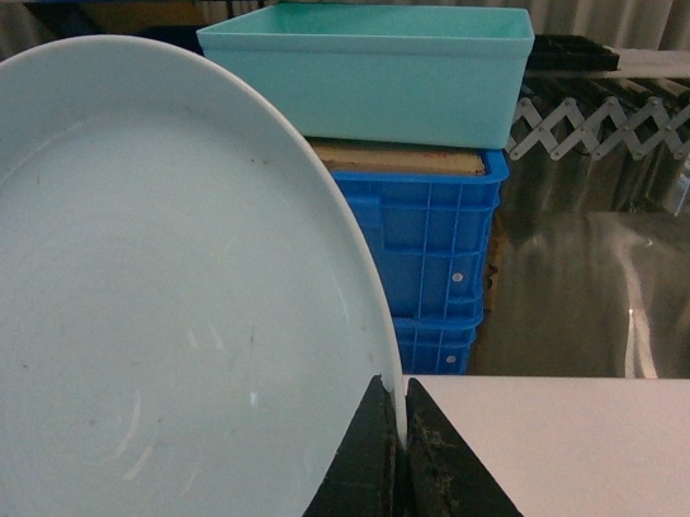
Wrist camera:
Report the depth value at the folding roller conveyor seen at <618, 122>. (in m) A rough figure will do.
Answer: 1.13 m
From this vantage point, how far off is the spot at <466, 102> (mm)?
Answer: 483 mm
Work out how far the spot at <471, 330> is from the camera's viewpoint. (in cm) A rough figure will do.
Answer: 53 cm
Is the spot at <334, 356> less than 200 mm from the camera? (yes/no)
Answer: Yes
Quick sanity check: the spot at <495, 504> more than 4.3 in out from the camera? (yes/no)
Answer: No
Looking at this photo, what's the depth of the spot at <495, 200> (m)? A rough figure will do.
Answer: 0.46 m
